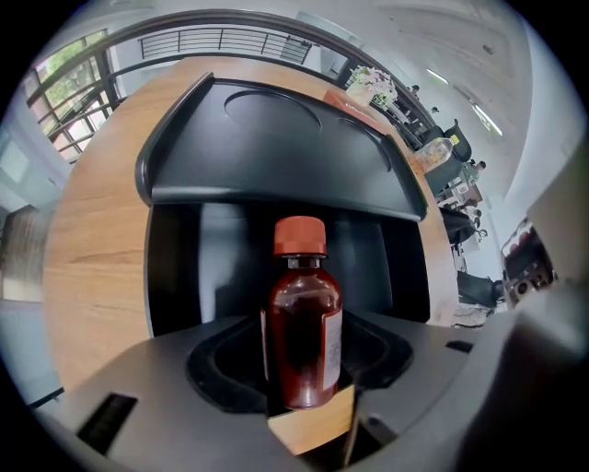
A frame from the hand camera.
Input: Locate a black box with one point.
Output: (268, 148)
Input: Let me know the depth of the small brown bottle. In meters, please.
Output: 0.080 m
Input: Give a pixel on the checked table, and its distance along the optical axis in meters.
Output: I can't see the checked table here.
